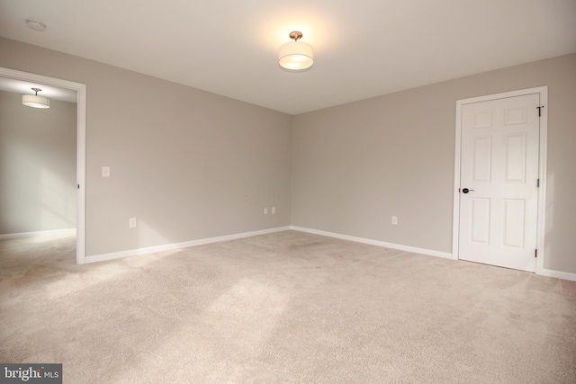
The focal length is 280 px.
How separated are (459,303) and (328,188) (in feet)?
10.0

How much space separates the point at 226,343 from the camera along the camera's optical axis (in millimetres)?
1705

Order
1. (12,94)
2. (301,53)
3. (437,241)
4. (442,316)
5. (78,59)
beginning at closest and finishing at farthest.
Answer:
(442,316) → (301,53) → (78,59) → (437,241) → (12,94)

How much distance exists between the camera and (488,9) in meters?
2.21

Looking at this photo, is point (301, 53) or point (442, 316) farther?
point (301, 53)

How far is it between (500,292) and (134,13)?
4.02m

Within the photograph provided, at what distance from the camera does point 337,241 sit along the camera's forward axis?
468 cm

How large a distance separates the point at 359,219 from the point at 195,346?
3506 millimetres

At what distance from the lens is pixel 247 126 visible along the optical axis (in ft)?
16.2

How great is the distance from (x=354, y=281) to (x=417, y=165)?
2114 mm

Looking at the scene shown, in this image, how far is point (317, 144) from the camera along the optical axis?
17.4 feet

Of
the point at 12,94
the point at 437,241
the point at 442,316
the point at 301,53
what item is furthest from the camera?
the point at 12,94

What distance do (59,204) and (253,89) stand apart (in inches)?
164

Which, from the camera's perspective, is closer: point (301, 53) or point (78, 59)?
point (301, 53)

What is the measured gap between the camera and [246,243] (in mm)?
4465

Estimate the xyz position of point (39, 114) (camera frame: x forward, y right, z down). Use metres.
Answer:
(4.91, -4.34, -1.35)

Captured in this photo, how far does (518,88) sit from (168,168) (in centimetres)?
444

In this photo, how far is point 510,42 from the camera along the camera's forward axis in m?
2.71

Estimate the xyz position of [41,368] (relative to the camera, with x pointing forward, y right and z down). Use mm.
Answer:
(1458, -1275, 914)

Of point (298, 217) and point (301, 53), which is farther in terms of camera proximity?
point (298, 217)

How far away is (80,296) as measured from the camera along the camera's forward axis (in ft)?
7.77

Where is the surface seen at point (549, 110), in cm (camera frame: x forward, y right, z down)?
(302, 281, -88)

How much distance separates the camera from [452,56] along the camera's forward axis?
301 centimetres
